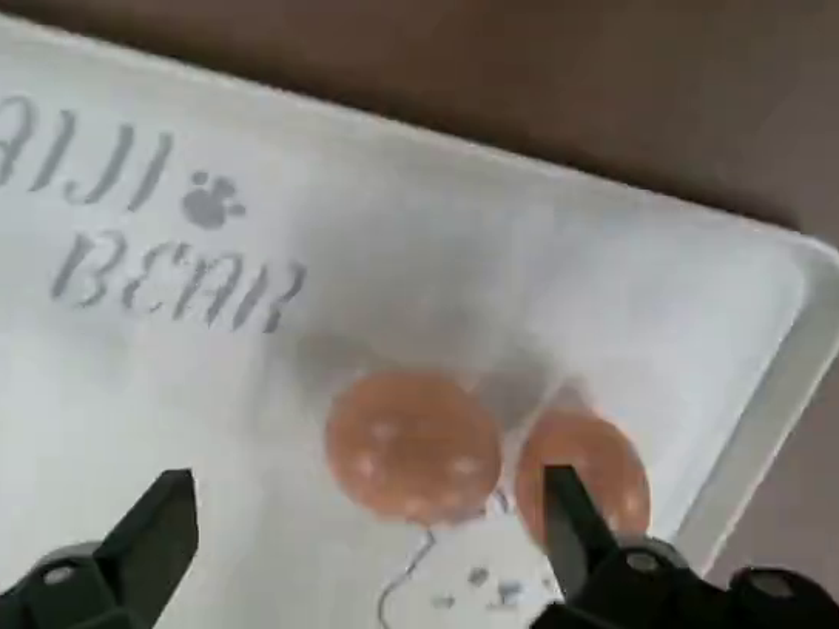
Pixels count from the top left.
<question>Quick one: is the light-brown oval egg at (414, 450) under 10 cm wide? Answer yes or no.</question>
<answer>yes</answer>
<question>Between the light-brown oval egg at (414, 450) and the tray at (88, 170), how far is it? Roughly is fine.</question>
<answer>11 cm</answer>
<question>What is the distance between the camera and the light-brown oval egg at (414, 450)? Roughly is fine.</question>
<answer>16 cm</answer>
